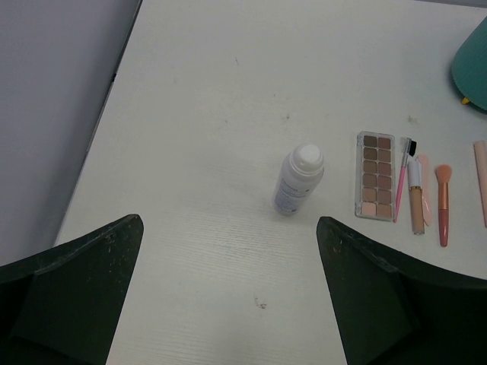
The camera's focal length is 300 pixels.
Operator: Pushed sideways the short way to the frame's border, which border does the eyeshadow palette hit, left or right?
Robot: Right
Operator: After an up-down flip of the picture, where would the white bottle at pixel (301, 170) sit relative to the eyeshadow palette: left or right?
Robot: Left
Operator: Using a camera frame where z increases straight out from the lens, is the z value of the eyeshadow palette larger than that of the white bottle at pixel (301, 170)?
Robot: Yes
